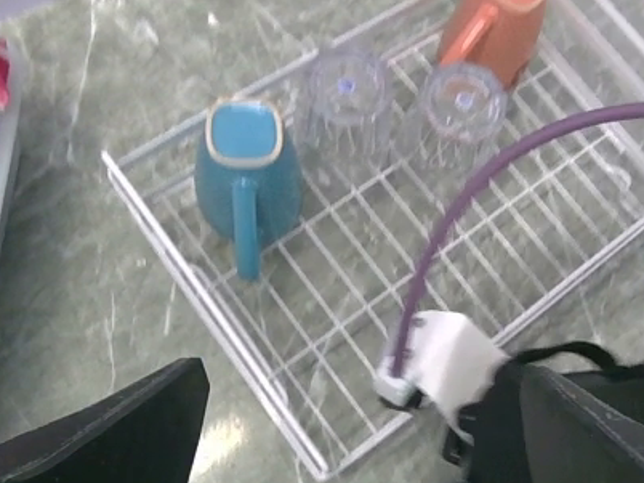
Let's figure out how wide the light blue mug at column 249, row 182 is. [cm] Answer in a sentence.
The breadth of the light blue mug at column 249, row 182 is about 7.6cm.
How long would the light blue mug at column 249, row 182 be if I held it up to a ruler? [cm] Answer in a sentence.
From one end to the other, the light blue mug at column 249, row 182 is roughly 12.3cm.
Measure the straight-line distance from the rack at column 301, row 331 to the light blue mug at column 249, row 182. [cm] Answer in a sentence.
distance from the rack at column 301, row 331 to the light blue mug at column 249, row 182 is roughly 15.8cm
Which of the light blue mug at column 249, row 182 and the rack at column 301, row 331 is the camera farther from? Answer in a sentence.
Given the light blue mug at column 249, row 182 and the rack at column 301, row 331, the farther one from the lens is the rack.
